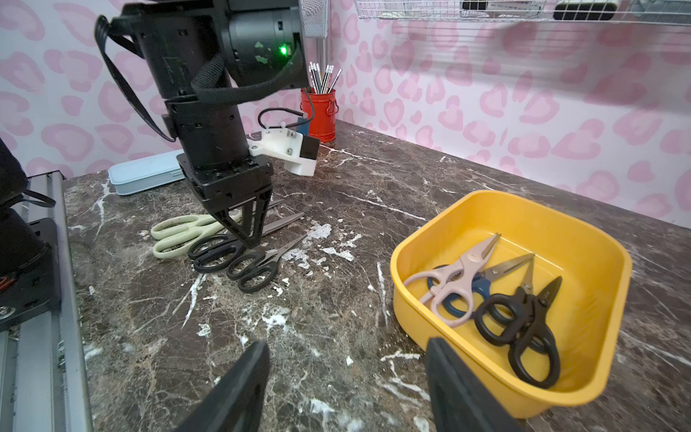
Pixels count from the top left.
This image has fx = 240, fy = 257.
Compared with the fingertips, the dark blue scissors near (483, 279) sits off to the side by 16.4cm to the right.
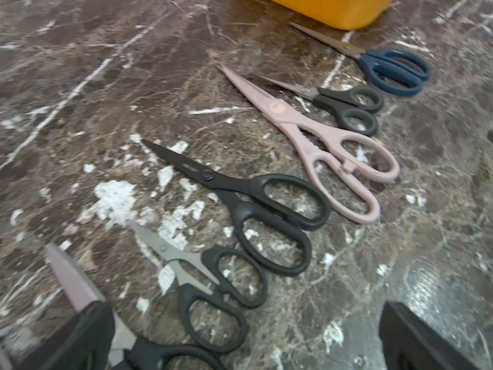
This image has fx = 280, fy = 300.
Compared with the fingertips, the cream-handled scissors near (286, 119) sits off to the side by 3.8cm to the right.
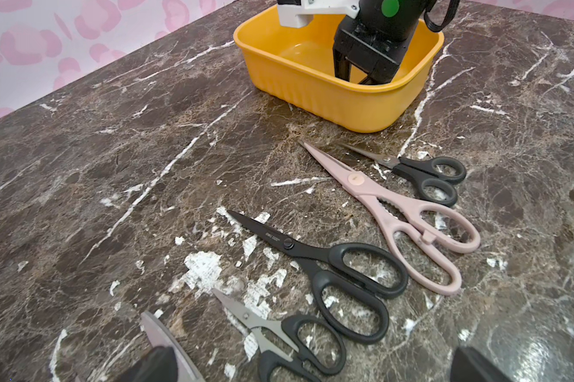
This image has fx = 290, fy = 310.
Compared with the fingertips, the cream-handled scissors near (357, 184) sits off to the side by 4.4cm to the right.
